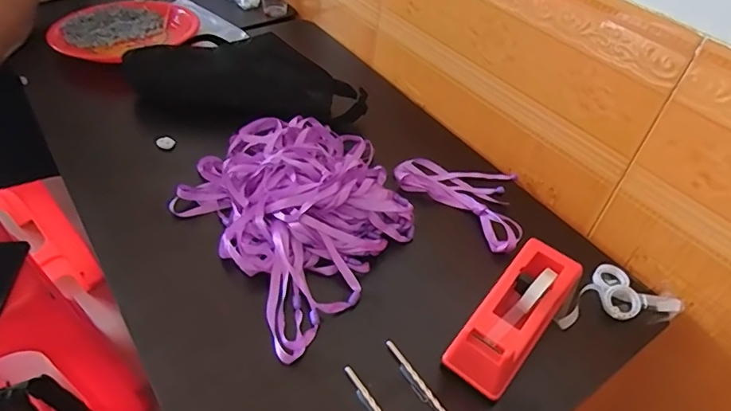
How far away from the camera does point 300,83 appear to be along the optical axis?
831 millimetres

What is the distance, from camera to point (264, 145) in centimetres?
64.9

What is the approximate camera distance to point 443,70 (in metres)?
0.782

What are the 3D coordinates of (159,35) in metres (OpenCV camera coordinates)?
(-0.376, -0.311, 0.924)

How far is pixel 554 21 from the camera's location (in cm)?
57.5

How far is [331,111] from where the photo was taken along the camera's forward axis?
769mm

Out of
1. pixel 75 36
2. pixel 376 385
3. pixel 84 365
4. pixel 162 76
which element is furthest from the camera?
pixel 84 365

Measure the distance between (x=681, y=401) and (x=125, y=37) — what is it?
3.424 feet

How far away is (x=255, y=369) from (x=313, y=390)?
0.192 ft

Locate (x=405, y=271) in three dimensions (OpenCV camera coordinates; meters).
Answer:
(0.046, 0.075, 0.573)

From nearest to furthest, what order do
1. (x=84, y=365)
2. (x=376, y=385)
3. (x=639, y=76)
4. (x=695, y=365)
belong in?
(x=376, y=385) < (x=639, y=76) < (x=695, y=365) < (x=84, y=365)

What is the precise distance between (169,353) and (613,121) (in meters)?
0.532

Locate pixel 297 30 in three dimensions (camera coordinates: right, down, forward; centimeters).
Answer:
(-14.2, -36.5, 105.5)

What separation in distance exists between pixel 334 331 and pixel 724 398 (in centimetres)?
46.2

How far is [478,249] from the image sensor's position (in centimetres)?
58.8

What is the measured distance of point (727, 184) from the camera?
1.639 feet

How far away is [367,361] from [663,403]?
1.438 feet

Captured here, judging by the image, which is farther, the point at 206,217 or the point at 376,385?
the point at 206,217

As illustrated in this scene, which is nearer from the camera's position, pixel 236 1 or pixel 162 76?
pixel 162 76

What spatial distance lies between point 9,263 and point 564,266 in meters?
0.922

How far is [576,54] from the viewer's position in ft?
1.870

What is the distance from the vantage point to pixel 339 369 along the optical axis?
18.53 inches

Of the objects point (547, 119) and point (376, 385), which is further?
point (547, 119)
